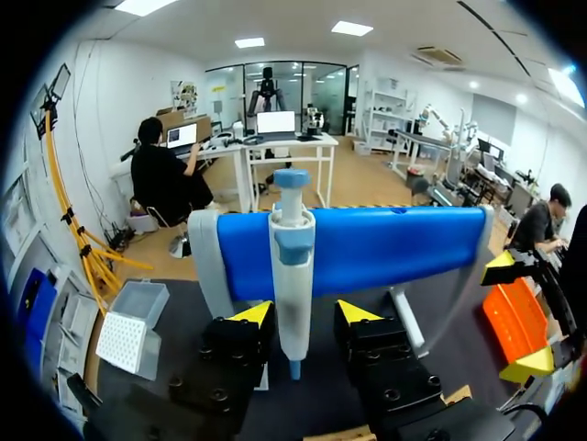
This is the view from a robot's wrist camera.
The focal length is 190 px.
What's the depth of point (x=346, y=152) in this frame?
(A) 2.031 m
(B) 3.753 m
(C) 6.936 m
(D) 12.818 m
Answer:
(B) 3.753 m
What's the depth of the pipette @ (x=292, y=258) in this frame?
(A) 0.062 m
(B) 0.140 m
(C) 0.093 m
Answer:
(C) 0.093 m
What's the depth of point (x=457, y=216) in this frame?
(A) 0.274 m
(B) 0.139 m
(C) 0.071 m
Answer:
(B) 0.139 m
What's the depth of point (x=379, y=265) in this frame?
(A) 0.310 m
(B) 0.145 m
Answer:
(B) 0.145 m
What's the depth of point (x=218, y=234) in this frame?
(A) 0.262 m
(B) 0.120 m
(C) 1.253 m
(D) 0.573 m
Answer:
(B) 0.120 m
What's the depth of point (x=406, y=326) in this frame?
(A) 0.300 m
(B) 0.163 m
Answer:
(A) 0.300 m
